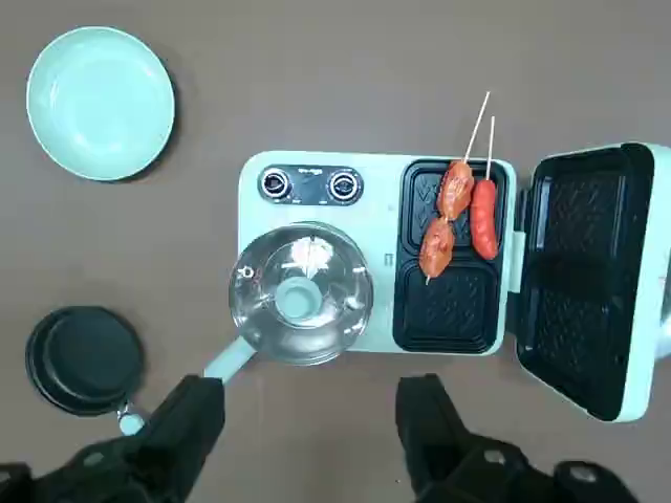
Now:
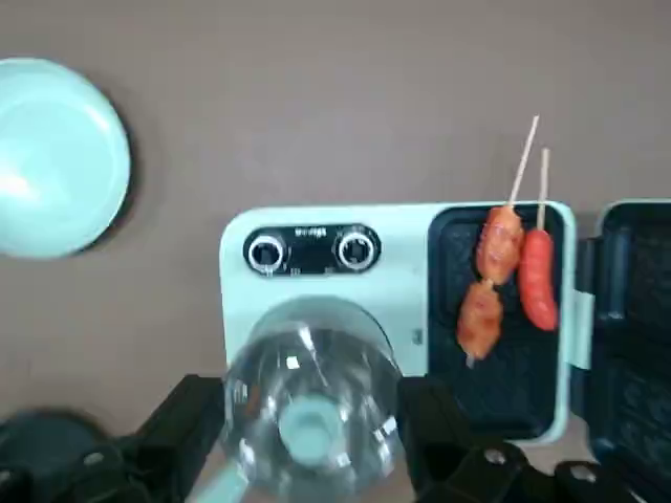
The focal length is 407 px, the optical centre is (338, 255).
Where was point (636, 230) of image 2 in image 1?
[555, 179]
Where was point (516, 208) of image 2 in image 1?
[470, 162]
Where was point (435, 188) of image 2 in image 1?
[413, 148]
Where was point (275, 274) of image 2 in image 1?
[280, 200]
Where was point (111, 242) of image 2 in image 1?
[156, 175]
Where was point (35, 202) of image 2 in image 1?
[98, 137]
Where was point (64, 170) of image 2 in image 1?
[123, 113]
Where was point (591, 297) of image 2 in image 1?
[524, 234]
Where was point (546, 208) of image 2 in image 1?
[492, 163]
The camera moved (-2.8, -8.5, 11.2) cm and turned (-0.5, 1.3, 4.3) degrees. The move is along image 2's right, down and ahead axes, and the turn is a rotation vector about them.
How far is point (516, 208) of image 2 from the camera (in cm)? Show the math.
Same point in image 1: (470, 162)
Lens distortion: small
Without the rotation = (470, 162) rotated by (0.5, -1.3, -4.3) degrees = (453, 150)
Shift in x = 453 − 516 = -63 px
Pixels from centre = 453 − 338 = 115 px
Depth = (focal length × move right − pixels from centre × move ahead) / shift = (407 × (-2.8) − 115 × 11.2) / (-63) = (-1139.6 − 1288) / (-63) = -2427.6 / (-63) = 38.5 cm
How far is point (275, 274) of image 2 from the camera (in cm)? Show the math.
Same point in image 1: (280, 200)
Lens distortion: small
Without the rotation = (280, 200) rotated by (0.5, -1.3, -4.3) degrees = (266, 201)
Shift in y = 201 − 274 = -73 px
Pixels from centre = 201 − 255 = -54 px
Depth = (focal length × move down − pixels from centre × move ahead) / shift = (407 × (-8.5) − (-54) × 11.2) / (-73) = (-3459.5 − (-604.8)) / (-73) = -2854.7 / (-73) = 39.1 cm
